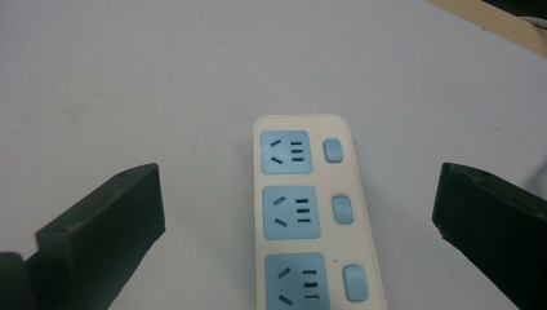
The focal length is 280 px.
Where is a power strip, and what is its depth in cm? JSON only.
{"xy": [318, 273], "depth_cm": 15.9}
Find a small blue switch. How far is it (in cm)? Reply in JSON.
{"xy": [354, 273], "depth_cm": 15.8}
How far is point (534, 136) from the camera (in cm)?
24.7
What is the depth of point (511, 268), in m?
0.069
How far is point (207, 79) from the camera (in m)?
0.262
